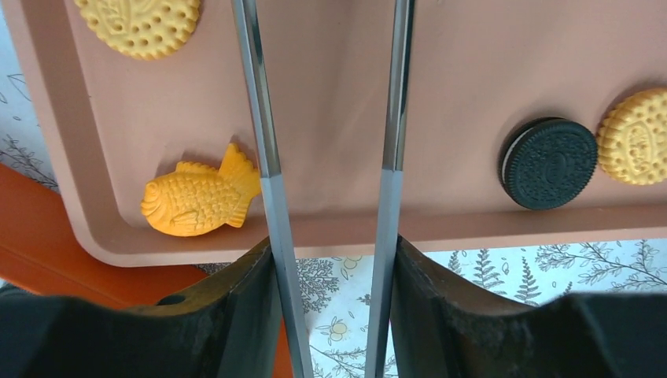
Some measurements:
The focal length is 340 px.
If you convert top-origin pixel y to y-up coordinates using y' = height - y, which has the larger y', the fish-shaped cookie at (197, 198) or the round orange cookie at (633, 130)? the round orange cookie
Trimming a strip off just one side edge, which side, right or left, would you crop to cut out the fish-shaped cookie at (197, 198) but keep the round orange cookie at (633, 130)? left
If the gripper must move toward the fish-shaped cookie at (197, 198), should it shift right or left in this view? left
